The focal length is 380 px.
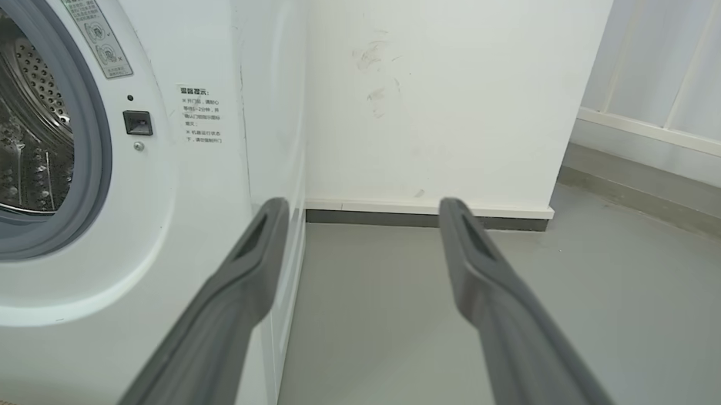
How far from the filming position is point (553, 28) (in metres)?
0.848

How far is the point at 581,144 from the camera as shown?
1.559 m

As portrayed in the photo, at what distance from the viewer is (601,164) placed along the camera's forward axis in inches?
55.81

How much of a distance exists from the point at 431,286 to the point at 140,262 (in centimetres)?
63.7

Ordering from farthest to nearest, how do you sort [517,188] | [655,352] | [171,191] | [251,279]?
[517,188]
[655,352]
[171,191]
[251,279]

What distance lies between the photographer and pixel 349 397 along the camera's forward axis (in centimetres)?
63.7

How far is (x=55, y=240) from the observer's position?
1.298 feet

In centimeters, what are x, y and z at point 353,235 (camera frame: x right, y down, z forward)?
(-1.9, 9.0, 104.7)

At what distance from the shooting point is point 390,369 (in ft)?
2.256

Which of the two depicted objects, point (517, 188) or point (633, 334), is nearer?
point (633, 334)

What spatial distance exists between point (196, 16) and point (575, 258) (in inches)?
40.88

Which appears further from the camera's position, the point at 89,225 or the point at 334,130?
the point at 334,130

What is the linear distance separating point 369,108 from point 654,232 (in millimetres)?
930

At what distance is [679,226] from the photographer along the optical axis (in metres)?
1.159

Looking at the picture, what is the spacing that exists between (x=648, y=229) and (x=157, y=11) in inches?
53.17

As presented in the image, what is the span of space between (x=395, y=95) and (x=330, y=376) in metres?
0.631

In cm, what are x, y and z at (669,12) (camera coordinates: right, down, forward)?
(99.8, -61.3, 117.5)

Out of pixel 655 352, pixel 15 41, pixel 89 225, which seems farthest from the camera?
pixel 655 352

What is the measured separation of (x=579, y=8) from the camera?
32.61 inches

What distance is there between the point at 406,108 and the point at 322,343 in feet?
1.868

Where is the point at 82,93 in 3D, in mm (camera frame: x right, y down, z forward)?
(-239, -94, 319)

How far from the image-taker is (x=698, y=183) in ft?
4.294

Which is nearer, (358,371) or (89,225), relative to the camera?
(89,225)
